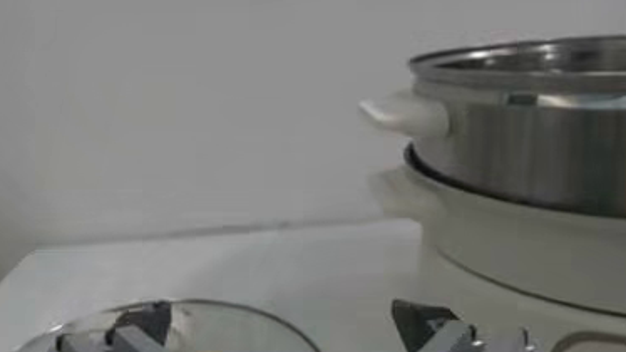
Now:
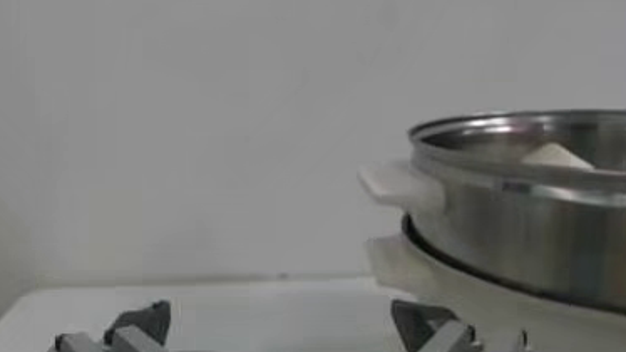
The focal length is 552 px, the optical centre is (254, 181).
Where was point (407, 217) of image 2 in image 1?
[410, 147]
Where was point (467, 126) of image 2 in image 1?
[469, 58]
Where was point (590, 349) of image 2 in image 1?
[598, 259]
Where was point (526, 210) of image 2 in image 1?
[532, 122]
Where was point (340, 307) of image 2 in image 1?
[343, 252]
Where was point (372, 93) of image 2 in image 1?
[367, 35]
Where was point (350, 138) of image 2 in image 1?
[347, 83]
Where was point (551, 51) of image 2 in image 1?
out of view
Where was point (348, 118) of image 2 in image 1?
[344, 62]
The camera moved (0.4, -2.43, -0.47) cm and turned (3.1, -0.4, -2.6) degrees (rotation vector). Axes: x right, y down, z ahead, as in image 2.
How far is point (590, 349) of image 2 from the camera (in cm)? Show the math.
In image 1: (598, 259)
Lens distortion: small
Corrected for the turn = (598, 259) rotated by (-3.1, 0.4, 2.6) degrees = (602, 306)
Disparity in y = 306 - 349 = -43 px
Pixels from centre = 306 - 181 = 125 px
Depth = (focal length * move down - pixels from centre * move ahead) / disparity = (552 * (-2.43) - 125 * (-0.47)) / (-43) = (-1341.36 - (-58.75)) / (-43) = -1282.61 / (-43) = 29.8 cm
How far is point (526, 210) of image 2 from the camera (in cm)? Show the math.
In image 1: (532, 122)
Lens distortion: small
Corrected for the turn = (532, 122) rotated by (-3.1, 0.4, 2.6) degrees = (538, 165)
Disparity in y = 165 - 210 = -45 px
Pixels from centre = 165 - 181 = -16 px
Depth = (focal length * move down - pixels from centre * move ahead) / disparity = (552 * (-2.43) - (-16) * (-0.47)) / (-45) = (-1341.36 - 7.52) / (-45) = -1348.88 / (-45) = 30.0 cm
